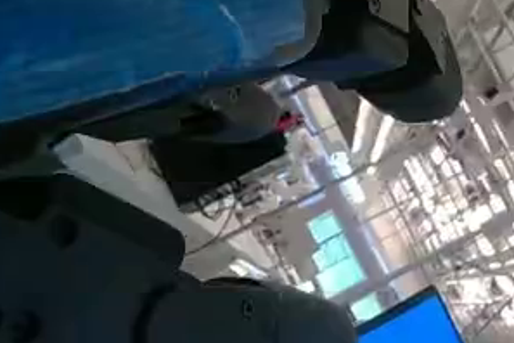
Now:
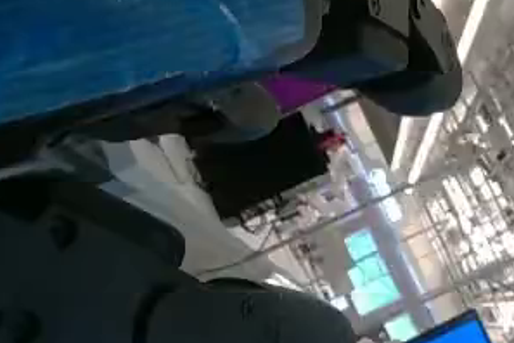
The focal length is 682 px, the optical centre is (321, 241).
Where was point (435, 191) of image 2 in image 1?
[396, 171]
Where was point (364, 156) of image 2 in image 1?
[325, 139]
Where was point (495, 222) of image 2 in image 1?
[457, 200]
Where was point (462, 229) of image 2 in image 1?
[425, 208]
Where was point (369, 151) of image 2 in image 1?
[329, 133]
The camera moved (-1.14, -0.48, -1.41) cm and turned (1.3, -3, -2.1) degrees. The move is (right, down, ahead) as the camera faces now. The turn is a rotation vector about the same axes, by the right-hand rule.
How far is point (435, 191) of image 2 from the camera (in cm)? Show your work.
In image 1: (396, 171)
Lens distortion: small
Corrected for the turn = (396, 171) rotated by (-1.3, 3, 2.1) degrees = (434, 190)
Disparity in x = 434 - 435 = -1 px, too small to triangulate
Depth ≈ 654.3 cm
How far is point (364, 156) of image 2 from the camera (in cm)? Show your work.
In image 1: (325, 139)
Lens distortion: small
Corrected for the turn = (325, 139) rotated by (-1.3, 3, 2.1) degrees = (364, 155)
Disparity in y = 155 - 156 = -1 px, too small to triangulate
Depth ≈ 556.3 cm
